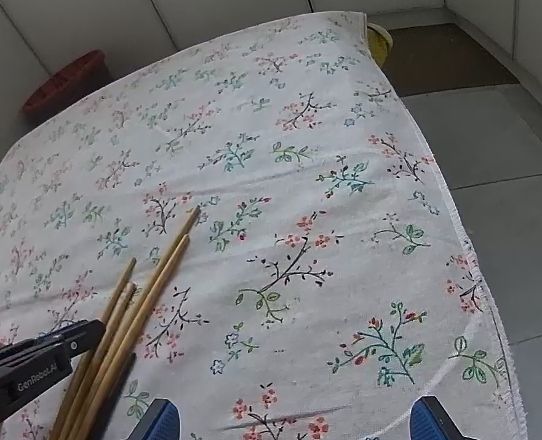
Of the spot at (x=140, y=371) and the red-brown bin at (x=73, y=82), the more remote from the camera is the red-brown bin at (x=73, y=82).
The straight-line distance between the red-brown bin at (x=73, y=82) and the spot at (x=140, y=371) is 815 millimeters.
The Euclidean distance from the spot at (x=300, y=286) to the spot at (x=249, y=362) measures 55 millimeters.
Straight-line distance, the spot at (x=87, y=210) to the spot at (x=184, y=37): 839 millimeters.
Looking through the camera, the spot at (x=227, y=92) is about 399 millimeters away.
The depth of the spot at (x=87, y=210) minus the depth of the spot at (x=300, y=286) comes out to 132 millimeters.
